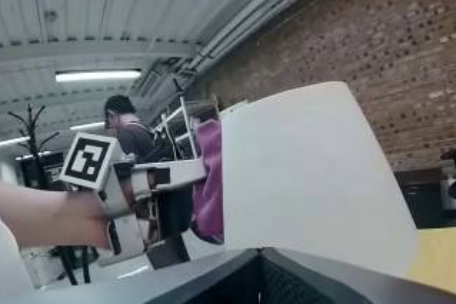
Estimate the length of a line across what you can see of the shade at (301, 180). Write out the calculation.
True size ≈ 15.5 cm
Edges: (224, 183), (394, 178)
Size in pixels = √((394 − 224)² + (183 − 178)²) = 170 px
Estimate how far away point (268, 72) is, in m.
2.682
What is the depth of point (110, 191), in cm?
20.6
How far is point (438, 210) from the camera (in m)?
1.239
